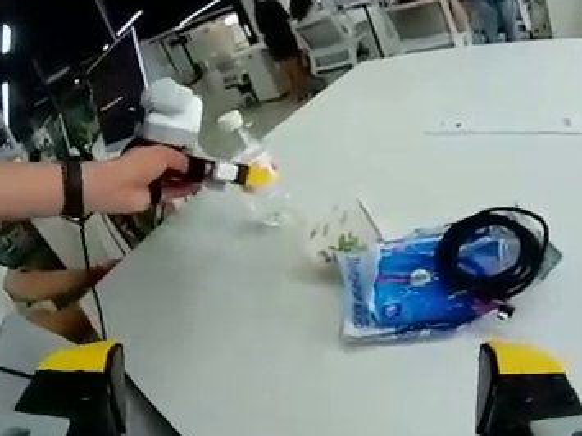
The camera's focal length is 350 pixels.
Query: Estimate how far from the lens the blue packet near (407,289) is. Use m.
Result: Roughly 0.30 metres
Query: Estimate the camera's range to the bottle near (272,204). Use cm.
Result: Roughly 49 centimetres
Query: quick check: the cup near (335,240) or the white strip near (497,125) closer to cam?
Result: The cup
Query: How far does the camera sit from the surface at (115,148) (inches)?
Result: Roughly 32 inches
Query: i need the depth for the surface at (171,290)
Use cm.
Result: Roughly 48 centimetres
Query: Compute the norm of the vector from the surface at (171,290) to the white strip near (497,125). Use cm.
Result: Roughly 58 centimetres
